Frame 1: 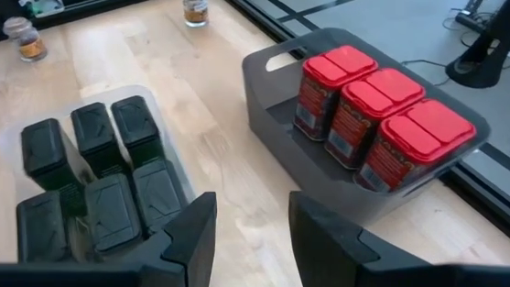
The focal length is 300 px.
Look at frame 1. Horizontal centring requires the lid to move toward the left.
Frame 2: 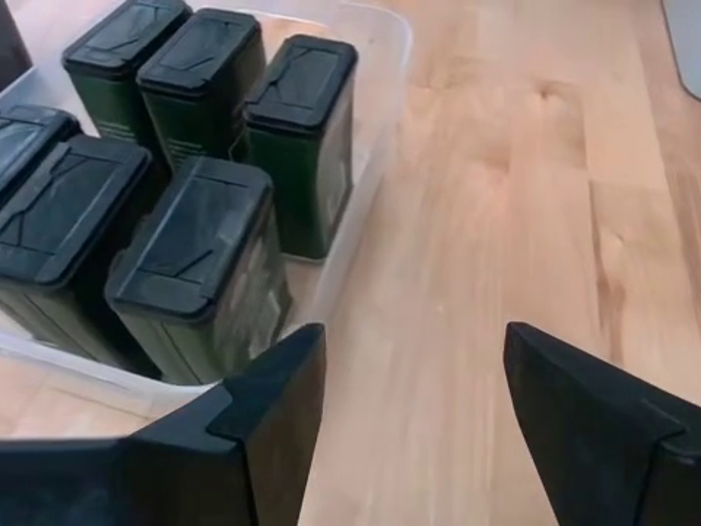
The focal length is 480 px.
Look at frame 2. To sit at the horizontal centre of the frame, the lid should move right.
